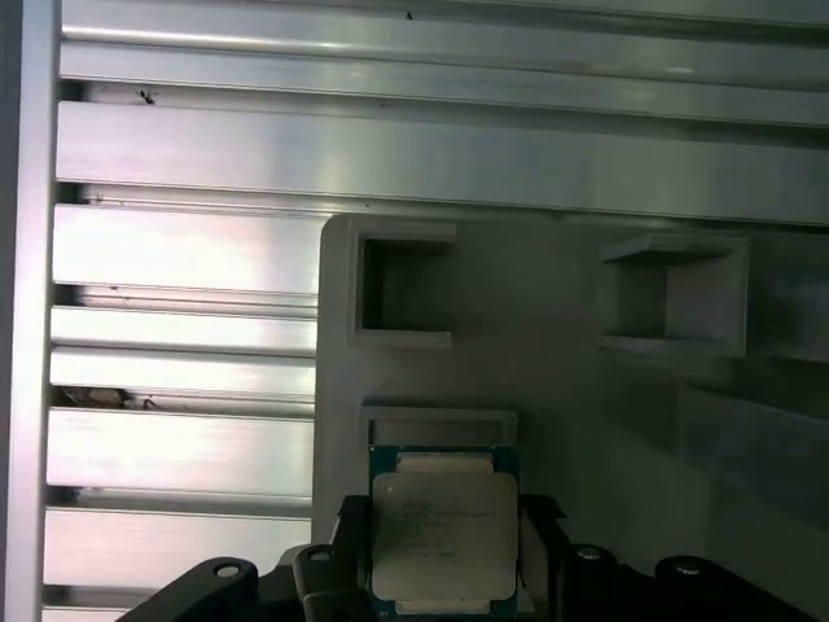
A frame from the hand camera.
The grey moulded tray @ (671,290) has a width of 5.0 cm.
Relative to the camera, the grey moulded tray @ (671,290) sits at a depth of 19.4 cm.
